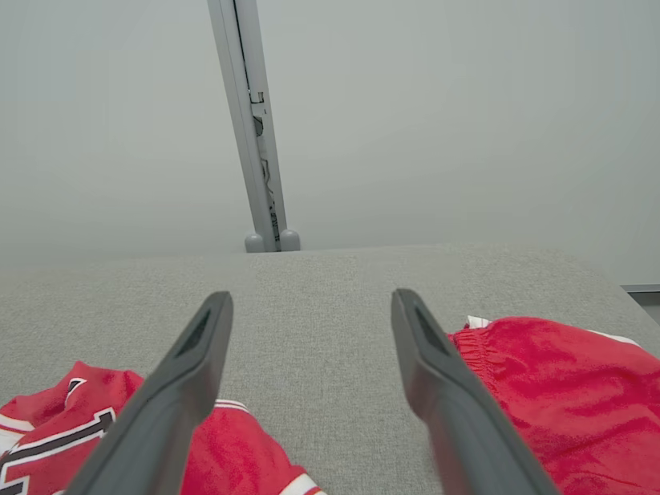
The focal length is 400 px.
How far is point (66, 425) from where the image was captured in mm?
189

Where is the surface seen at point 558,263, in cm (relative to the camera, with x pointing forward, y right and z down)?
(45.6, 25.5, 1.8)

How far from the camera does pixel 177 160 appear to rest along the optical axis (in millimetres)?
692

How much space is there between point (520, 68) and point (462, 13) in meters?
0.130

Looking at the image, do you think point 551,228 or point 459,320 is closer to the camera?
point 459,320

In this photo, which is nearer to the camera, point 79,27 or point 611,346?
point 611,346

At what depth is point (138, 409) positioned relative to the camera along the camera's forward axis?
71mm

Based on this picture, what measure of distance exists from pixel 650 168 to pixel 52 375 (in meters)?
0.939

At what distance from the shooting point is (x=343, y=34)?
0.597 metres

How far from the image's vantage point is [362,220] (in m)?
0.781

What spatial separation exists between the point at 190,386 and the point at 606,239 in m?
0.931

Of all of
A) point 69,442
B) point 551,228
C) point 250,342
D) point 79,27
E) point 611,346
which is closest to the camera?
point 69,442

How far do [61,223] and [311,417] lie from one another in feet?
2.361

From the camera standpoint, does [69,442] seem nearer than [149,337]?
Yes

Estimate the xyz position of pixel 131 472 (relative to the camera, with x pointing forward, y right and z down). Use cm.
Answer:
(6.2, -3.2, 3.6)

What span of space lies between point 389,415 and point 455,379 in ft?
0.748

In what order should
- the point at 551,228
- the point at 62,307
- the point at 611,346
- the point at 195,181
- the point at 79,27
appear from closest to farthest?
the point at 611,346, the point at 62,307, the point at 79,27, the point at 195,181, the point at 551,228

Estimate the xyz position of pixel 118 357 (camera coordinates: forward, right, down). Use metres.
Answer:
(0.343, -0.189, 0.098)

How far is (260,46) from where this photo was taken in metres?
0.603

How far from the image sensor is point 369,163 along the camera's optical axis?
71.4 centimetres

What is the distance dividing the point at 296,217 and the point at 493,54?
432 millimetres

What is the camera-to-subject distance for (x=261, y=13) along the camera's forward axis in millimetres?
578

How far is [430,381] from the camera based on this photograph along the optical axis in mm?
80
